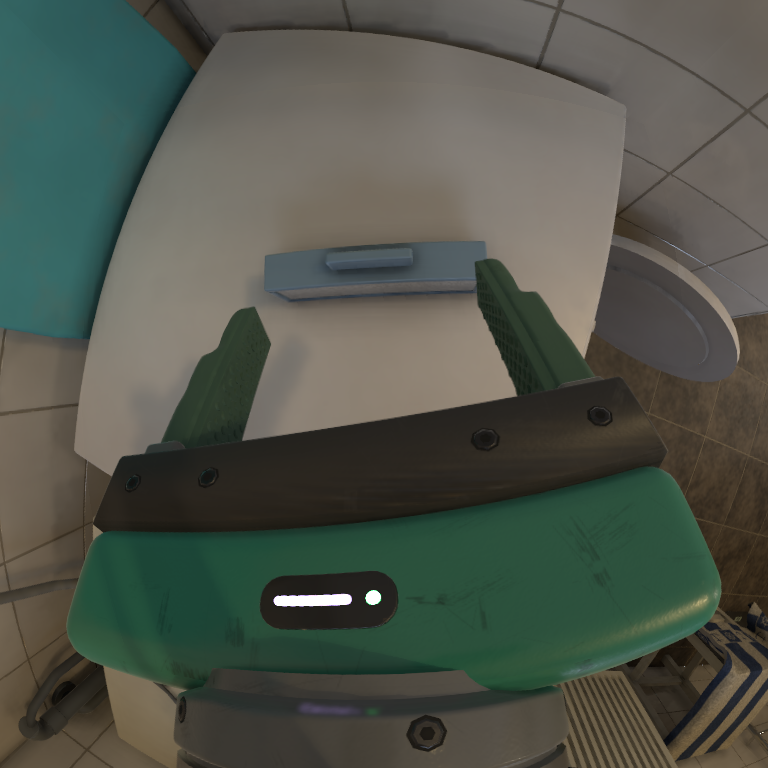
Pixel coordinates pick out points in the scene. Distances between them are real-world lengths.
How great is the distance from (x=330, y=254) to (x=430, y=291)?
101 mm

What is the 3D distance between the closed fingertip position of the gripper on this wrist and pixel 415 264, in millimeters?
135

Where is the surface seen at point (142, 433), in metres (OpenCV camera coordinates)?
(-0.263, 0.054, 0.360)

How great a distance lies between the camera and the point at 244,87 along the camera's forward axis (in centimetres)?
33.3

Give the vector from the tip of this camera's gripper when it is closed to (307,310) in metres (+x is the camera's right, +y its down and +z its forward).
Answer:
(-0.061, -0.034, 0.187)

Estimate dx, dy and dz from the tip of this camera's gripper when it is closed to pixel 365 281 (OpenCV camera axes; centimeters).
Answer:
(-0.6, -4.3, 12.4)

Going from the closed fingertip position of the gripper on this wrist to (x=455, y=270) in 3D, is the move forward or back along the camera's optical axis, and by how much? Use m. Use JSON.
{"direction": "forward", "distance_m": 0.117}

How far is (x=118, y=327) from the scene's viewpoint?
359 mm

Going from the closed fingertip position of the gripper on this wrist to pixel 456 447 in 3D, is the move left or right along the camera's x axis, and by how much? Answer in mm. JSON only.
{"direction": "right", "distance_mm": 19}

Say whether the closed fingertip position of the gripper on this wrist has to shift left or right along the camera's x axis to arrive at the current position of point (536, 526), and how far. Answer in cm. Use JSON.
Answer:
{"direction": "right", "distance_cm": 2.8}

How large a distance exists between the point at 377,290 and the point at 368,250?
2.43 inches

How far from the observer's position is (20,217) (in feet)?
0.741

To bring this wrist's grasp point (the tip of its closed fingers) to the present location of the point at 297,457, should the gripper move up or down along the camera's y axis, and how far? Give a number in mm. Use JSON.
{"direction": "down", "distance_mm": 45}

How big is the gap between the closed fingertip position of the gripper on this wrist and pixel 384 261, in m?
0.118

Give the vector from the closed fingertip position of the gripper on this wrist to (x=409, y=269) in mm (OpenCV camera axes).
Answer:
(25, -51, 120)

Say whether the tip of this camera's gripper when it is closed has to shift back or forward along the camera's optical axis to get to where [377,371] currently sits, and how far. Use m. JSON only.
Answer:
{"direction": "forward", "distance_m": 0.183}

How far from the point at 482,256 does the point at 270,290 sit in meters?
0.161

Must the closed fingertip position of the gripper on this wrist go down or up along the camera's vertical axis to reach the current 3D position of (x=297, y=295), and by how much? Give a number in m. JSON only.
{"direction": "up", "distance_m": 0.043}

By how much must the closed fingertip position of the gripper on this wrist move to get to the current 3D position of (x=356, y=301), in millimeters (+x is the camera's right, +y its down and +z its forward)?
(-17, -40, 182)

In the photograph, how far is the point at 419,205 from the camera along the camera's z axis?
322 millimetres
